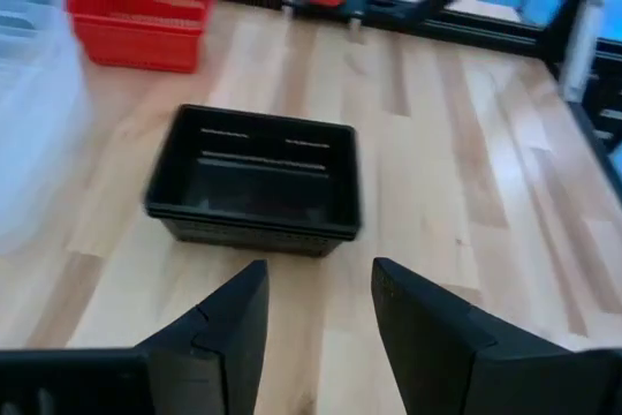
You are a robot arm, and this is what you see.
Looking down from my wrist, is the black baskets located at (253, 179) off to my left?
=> yes
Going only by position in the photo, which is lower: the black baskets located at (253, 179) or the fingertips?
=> the fingertips
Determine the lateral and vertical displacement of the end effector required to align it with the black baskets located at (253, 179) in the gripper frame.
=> 4.2 centimeters to the left, 3.9 centimeters down
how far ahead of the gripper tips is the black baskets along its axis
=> 25.3 centimeters
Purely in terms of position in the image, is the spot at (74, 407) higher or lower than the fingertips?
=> lower
